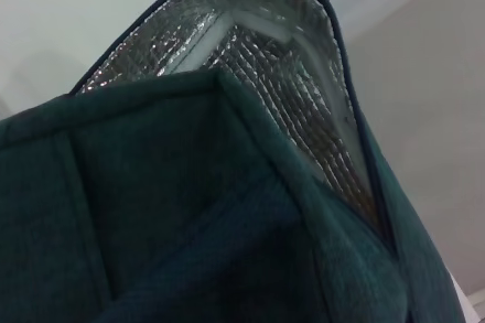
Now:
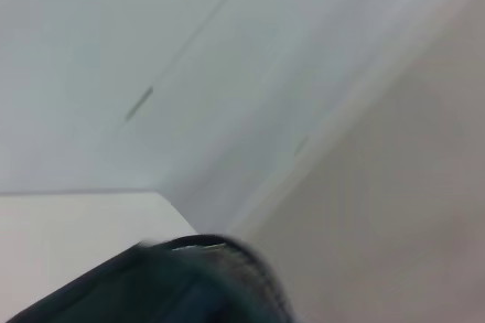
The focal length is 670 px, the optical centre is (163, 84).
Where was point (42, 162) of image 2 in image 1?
out of view
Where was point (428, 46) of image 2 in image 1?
out of view
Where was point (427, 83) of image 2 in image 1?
out of view
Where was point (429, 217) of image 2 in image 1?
out of view
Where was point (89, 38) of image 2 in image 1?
out of view
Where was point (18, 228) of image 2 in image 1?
out of view
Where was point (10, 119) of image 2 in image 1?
out of view
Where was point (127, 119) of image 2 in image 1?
out of view
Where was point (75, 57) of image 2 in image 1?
out of view
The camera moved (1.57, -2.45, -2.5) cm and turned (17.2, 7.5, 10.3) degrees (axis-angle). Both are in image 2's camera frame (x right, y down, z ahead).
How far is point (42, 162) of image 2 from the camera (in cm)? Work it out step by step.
In image 1: out of view, so can't triangulate
Estimated depth: about 61.3 cm
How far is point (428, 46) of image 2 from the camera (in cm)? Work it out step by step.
In image 1: out of view, so can't triangulate
Estimated depth: about 144.5 cm
